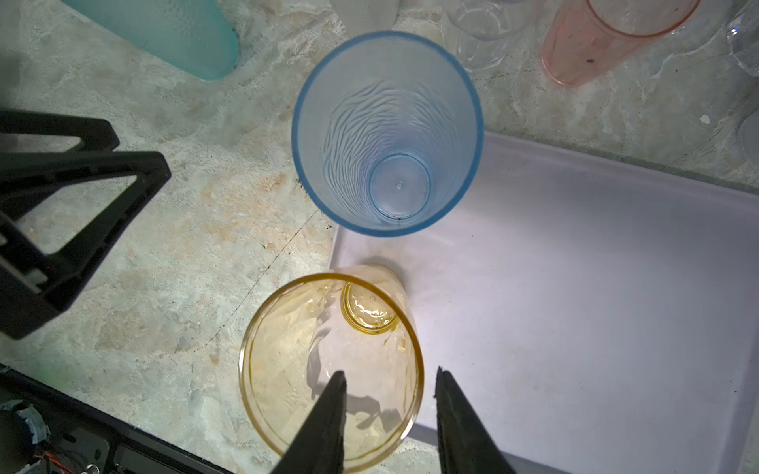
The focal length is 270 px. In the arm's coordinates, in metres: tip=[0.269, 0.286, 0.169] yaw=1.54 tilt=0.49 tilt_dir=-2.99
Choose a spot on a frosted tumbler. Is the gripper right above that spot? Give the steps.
Frosted tumbler: pixel (599, 30)
Going straight down, the gripper lands at: (402, 293)
Offset right in the image: about 0.130 m
Offset up in the image: about 0.174 m
Image right, in the arm's axes = (cos(yaw), sin(yaw)) = (cos(1.54), sin(1.54)) = (0.031, 1.000)
Image up, in the arm's axes = (-sin(yaw), cos(yaw)) = (-1.000, 0.031)
Move = offset right * image right + offset up * image up = 0.130 * (0.031, 1.000) + 0.174 * (-1.000, 0.031) = (-0.170, 0.135) m
Target = tip + move = (0.269, 0.286) + (-0.170, 0.135) = (0.099, 0.421) m
Length of the move = sqrt((-0.170)^2 + 0.135^2) = 0.217 m
Lined up (within 0.02 m)? 0.217 >= 0.02, so no
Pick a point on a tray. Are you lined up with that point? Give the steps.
Tray: pixel (581, 285)
Going straight down, the gripper lands at: (402, 293)
Offset right in the image: about 0.161 m
Offset up in the image: about 0.009 m
Image right, in the arm's axes = (cos(yaw), sin(yaw)) = (cos(1.54), sin(1.54)) = (0.031, 1.000)
Image up, in the arm's axes = (-sin(yaw), cos(yaw)) = (-1.000, 0.031)
Move = offset right * image right + offset up * image up = 0.161 * (0.031, 1.000) + 0.009 * (-1.000, 0.031) = (-0.004, 0.161) m
Target = tip + move = (0.269, 0.286) + (-0.004, 0.161) = (0.265, 0.447) m
Length of the move = sqrt((-0.004)^2 + 0.161^2) = 0.161 m
Lined up (within 0.02 m)? 0.161 >= 0.02, so no
